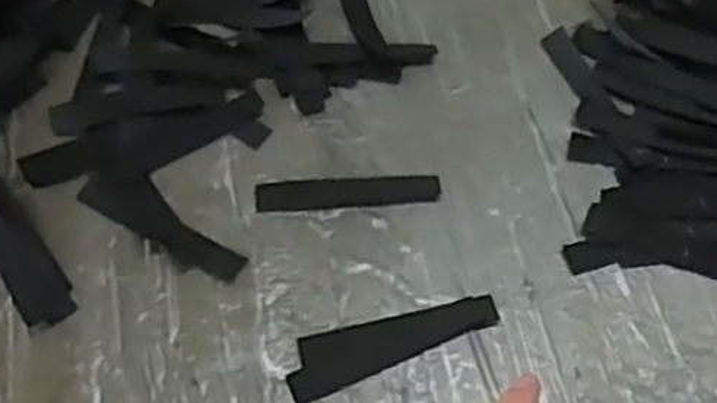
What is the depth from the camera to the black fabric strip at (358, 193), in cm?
44.0
